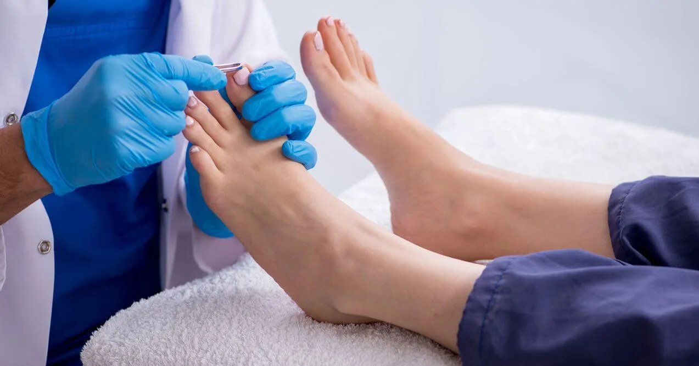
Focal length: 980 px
### Grasp planning: width of the blue nitrile glove near [114, 119] in cm? Answer in JSON.
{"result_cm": 10.4}

### How far is the blue nitrile glove near [114, 119] from where the picture was taken in cm? Answer in JSON.
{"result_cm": 90.1}

